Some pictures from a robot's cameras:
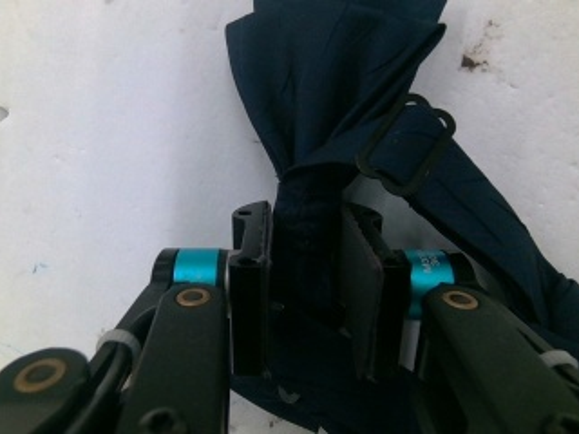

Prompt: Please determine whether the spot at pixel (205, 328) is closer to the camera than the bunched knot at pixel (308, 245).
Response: Yes

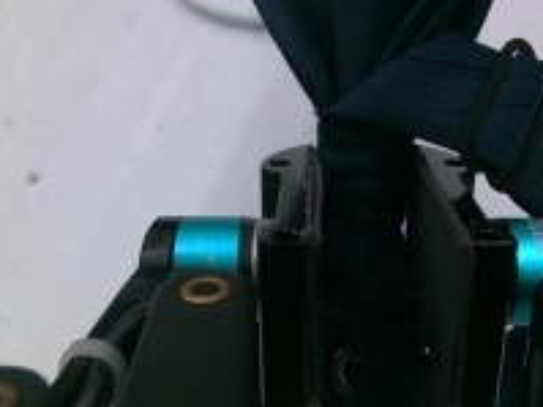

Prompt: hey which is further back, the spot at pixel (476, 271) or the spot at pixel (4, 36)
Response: The spot at pixel (4, 36)

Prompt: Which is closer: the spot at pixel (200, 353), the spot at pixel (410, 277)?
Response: The spot at pixel (200, 353)

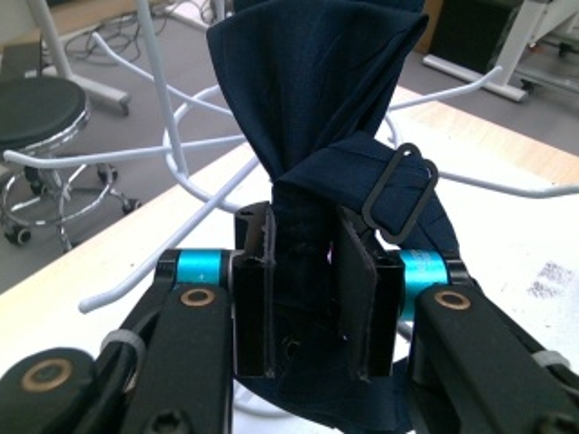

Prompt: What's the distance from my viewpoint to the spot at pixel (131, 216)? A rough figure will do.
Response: 43 centimeters

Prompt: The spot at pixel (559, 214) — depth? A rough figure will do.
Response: 44 centimeters

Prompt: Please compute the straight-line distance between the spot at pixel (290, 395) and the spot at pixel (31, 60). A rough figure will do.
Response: 225 centimeters

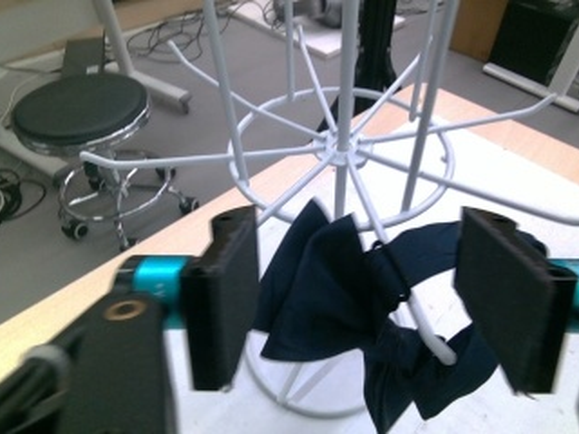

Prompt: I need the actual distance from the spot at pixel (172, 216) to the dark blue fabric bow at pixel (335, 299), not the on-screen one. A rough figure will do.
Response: 126 centimeters

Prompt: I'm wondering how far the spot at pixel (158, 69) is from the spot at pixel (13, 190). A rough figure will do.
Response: 94 centimeters

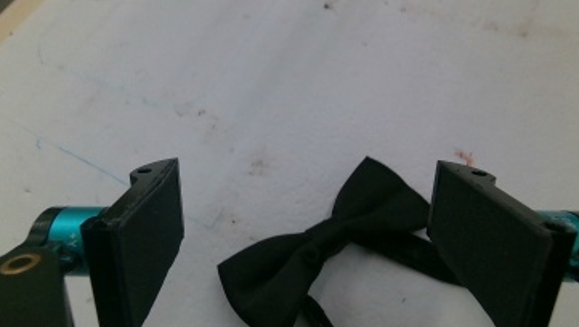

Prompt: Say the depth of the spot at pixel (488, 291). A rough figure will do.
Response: 8 centimeters

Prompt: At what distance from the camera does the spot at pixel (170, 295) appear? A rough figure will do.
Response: 17 centimeters

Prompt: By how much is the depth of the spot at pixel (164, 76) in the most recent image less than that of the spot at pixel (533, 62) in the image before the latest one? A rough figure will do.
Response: 158 centimeters

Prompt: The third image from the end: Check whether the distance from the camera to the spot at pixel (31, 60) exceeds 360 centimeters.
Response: No

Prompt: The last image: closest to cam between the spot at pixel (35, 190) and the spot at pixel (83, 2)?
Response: The spot at pixel (35, 190)

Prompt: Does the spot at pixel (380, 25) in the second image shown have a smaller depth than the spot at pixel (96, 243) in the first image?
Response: Yes

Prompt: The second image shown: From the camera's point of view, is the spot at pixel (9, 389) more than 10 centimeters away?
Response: No

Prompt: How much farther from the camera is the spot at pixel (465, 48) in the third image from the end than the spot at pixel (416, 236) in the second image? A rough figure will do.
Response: 187 centimeters

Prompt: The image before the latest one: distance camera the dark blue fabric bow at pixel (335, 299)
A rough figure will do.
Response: 14 centimeters

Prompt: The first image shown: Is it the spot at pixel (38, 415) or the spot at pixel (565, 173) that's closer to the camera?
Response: The spot at pixel (38, 415)

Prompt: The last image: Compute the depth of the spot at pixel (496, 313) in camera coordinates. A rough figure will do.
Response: 8 centimeters

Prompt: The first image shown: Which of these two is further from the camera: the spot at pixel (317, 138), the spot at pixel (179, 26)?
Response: The spot at pixel (179, 26)

